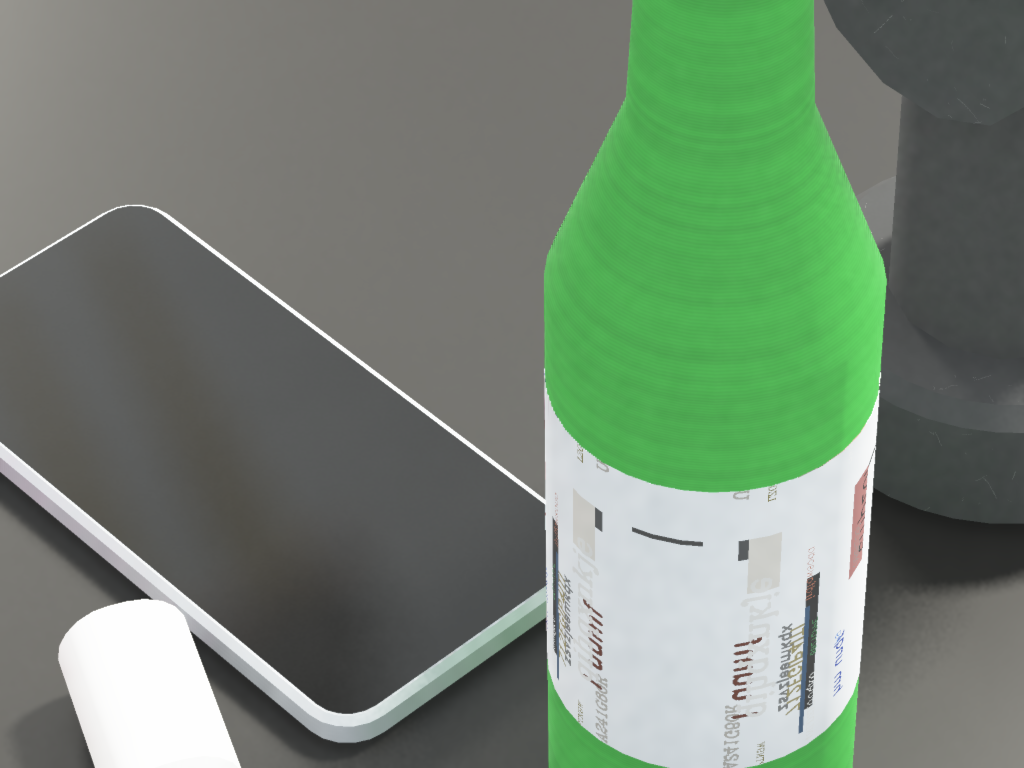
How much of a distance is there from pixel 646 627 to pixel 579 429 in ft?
0.14

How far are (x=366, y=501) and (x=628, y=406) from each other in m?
0.17

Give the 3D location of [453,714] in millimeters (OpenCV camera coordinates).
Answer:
(-12, 67, 833)

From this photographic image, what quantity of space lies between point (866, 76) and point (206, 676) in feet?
0.81

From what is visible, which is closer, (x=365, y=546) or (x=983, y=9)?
(x=983, y=9)

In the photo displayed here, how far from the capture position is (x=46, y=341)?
0.90 m

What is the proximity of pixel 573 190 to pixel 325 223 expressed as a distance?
5.8cm

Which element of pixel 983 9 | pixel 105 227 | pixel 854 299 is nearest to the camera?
pixel 854 299

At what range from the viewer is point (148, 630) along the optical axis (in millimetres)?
820

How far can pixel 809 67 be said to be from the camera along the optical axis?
2.234 feet

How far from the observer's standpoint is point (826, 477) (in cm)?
72.5

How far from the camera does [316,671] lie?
83.1cm

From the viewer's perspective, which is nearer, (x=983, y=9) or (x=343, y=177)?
(x=983, y=9)

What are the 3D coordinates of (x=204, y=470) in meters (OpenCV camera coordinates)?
(-0.065, 0.018, 0.872)

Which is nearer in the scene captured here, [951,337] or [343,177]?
[951,337]

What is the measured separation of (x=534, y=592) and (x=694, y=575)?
117 millimetres

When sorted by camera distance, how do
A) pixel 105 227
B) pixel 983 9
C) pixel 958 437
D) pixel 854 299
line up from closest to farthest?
pixel 854 299, pixel 983 9, pixel 958 437, pixel 105 227

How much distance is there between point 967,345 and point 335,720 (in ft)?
0.50

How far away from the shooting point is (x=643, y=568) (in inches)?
28.93

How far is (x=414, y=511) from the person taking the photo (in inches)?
33.95

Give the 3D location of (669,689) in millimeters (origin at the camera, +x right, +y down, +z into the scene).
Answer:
(29, 56, 755)

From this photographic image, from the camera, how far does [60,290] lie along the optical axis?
2.991ft

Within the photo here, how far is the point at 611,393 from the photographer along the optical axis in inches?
27.92
